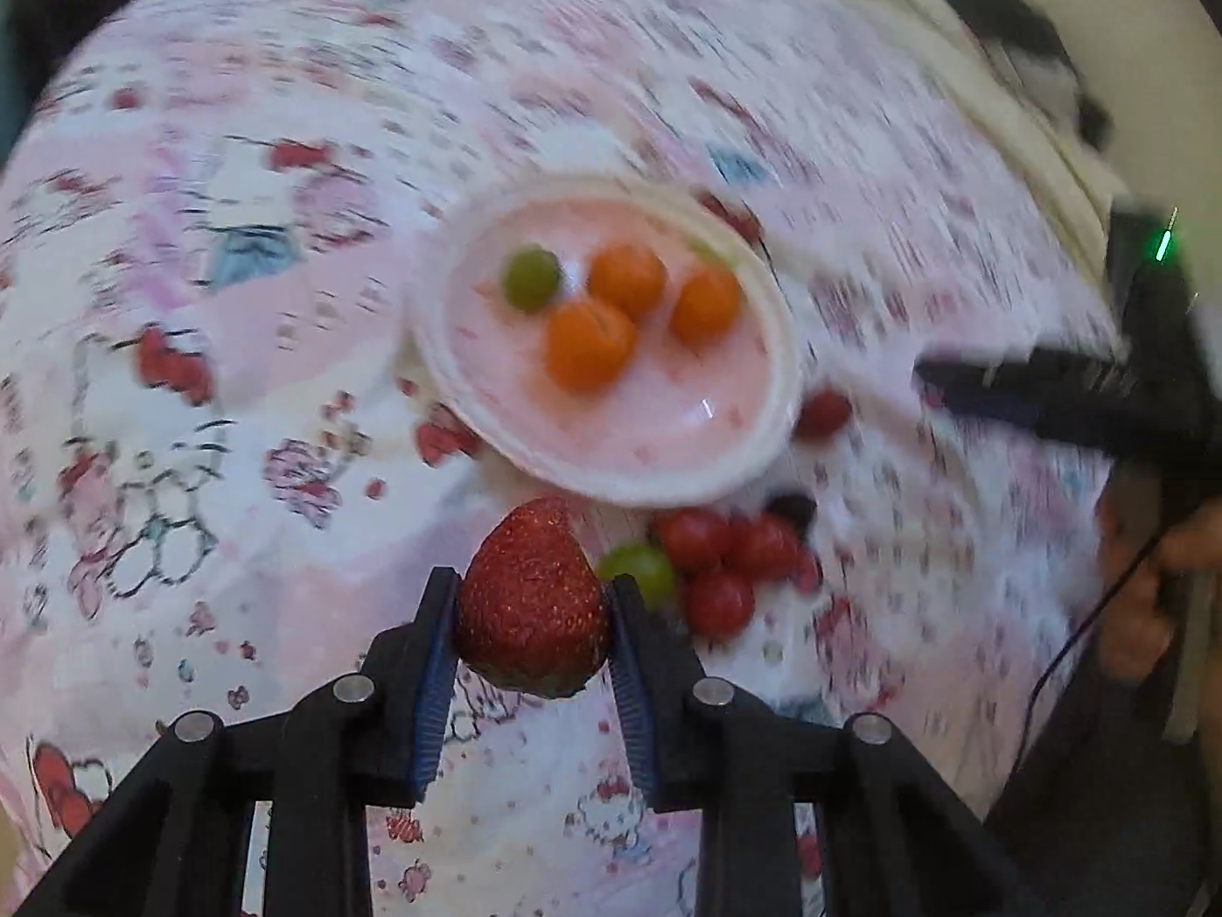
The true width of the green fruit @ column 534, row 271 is 2.9 cm.
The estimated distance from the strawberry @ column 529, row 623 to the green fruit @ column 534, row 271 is 19.5 cm.
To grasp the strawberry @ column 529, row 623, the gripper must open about 2.9 cm.
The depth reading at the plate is 25.9 cm.
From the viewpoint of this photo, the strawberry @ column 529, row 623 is 9.9 cm away.
